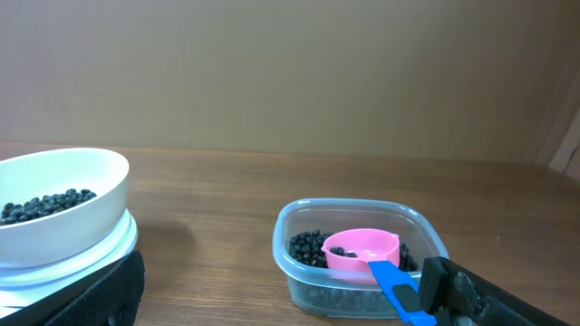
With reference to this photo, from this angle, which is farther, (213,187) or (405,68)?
(405,68)

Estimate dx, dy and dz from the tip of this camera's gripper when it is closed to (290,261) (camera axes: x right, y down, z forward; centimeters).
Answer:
(0.3, 4.9, 15.5)

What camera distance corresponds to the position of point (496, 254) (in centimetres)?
37.3

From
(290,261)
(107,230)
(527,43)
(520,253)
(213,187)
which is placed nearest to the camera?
(290,261)

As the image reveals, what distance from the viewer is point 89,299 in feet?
0.227

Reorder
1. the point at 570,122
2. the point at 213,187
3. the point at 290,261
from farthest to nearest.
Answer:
the point at 570,122, the point at 213,187, the point at 290,261

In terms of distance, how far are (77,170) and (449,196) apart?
22.20 inches

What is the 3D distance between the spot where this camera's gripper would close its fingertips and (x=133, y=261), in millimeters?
47

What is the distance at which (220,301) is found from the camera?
299mm

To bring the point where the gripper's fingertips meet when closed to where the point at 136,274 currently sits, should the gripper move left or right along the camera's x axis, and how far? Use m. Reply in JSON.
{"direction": "left", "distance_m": 0.046}

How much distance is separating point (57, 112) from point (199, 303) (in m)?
0.575

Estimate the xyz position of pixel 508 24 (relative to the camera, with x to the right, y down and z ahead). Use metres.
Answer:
(0.396, -0.246, 0.518)

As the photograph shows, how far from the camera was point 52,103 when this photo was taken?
2.011 feet

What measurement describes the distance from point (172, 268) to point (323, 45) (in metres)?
0.445

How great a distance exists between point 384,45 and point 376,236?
1.249ft

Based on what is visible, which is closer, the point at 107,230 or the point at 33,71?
the point at 107,230

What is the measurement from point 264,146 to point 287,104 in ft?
0.344

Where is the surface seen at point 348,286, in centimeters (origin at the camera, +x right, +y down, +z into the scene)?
(5.0, 10.1, 23.8)

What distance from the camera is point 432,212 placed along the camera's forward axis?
454mm

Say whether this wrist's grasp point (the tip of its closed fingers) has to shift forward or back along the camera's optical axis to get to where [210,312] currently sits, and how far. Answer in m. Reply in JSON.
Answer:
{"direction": "forward", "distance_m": 0.191}

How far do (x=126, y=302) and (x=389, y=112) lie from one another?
1.929 ft

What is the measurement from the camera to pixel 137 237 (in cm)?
35.7

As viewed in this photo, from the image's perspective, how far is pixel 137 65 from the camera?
0.573 metres

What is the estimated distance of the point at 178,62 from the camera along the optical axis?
566 millimetres

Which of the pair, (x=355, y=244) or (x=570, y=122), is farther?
(x=570, y=122)

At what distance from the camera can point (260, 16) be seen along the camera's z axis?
20.74 inches

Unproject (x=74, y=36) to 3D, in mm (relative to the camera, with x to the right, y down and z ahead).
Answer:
(-404, -240, 553)
